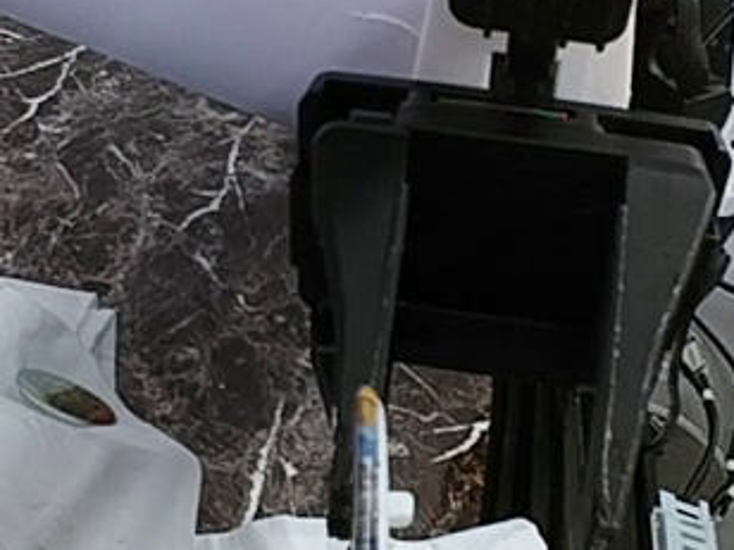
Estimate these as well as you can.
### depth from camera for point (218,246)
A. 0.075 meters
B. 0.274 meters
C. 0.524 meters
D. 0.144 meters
C

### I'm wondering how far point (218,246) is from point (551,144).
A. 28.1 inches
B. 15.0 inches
B

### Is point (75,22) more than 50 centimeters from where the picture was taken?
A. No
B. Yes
B

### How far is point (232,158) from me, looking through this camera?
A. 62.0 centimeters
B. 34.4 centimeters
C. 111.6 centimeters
A

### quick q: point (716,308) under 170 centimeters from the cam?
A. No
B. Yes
B

